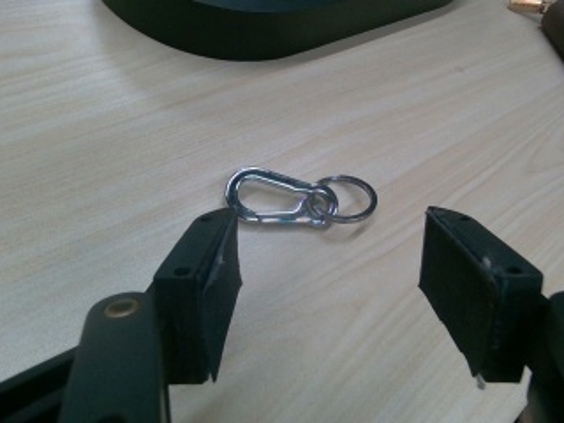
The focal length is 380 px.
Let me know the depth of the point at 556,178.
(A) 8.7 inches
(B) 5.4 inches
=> A
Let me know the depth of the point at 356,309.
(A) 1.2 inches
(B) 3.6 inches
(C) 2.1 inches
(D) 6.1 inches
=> D
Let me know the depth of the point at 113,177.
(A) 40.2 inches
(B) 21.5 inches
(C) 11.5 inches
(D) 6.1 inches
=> D
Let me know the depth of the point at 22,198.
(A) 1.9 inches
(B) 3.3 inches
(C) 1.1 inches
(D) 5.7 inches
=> D
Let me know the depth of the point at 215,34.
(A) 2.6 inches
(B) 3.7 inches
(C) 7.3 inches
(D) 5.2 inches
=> C
